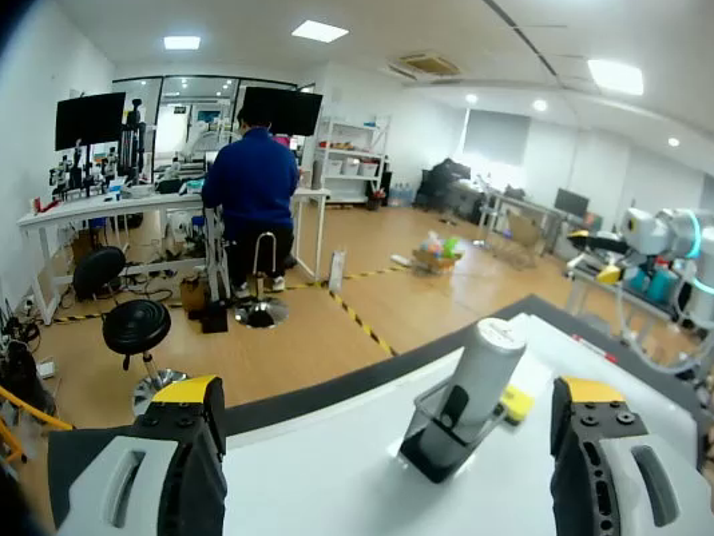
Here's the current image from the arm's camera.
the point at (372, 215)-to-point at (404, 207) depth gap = 84 cm
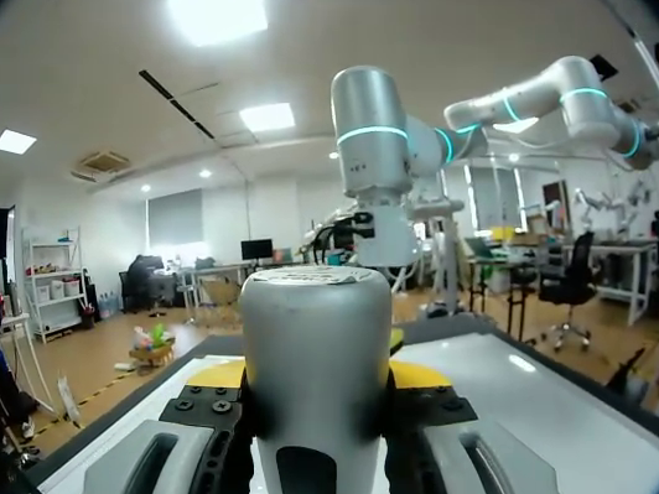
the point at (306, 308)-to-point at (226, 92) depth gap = 215 cm
